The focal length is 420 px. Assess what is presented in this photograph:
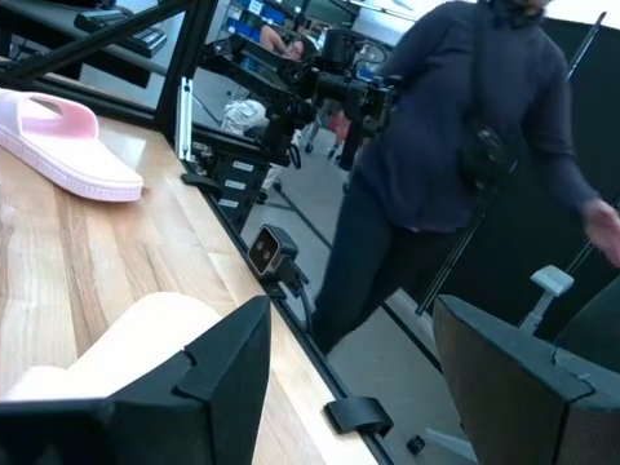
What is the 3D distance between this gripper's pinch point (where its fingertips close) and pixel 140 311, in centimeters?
21.7

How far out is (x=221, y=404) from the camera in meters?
0.064

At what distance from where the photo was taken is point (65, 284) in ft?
1.037

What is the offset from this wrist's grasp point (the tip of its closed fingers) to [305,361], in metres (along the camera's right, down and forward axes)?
(-0.015, 0.092, 0.254)

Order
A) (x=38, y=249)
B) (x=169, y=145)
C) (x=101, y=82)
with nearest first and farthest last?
1. (x=38, y=249)
2. (x=169, y=145)
3. (x=101, y=82)

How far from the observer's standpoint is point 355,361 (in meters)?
1.715

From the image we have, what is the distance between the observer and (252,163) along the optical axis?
895 millimetres

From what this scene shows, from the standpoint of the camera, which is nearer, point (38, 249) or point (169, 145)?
point (38, 249)

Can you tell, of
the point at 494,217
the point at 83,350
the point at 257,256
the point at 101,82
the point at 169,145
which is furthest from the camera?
the point at 494,217

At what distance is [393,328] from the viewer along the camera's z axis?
81.86 inches

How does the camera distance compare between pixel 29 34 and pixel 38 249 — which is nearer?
pixel 38 249

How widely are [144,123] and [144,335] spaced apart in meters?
0.560

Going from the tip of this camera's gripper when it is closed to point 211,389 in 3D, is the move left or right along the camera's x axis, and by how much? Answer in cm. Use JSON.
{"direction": "left", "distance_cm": 2.6}

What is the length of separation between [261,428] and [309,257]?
7.105 feet

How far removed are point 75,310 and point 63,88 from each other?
0.532m

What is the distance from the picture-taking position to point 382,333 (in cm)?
199.7

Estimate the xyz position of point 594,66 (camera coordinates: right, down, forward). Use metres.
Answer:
(1.181, -0.689, 1.710)

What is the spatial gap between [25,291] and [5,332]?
43 millimetres

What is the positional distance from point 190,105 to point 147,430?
2.379ft

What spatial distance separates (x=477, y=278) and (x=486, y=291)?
0.077 metres

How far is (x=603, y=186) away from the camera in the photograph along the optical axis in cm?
165.3

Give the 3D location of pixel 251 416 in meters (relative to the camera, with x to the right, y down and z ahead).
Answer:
(-0.012, 0.037, 0.083)

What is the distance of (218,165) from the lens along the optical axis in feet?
2.822

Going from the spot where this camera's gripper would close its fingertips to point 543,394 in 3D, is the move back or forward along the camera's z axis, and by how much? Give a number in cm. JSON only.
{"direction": "back", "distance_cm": 4.7}

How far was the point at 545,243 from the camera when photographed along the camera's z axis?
1.823m

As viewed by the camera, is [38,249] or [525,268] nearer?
[38,249]

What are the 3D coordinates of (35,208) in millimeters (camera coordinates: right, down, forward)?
(-252, -22, 383)
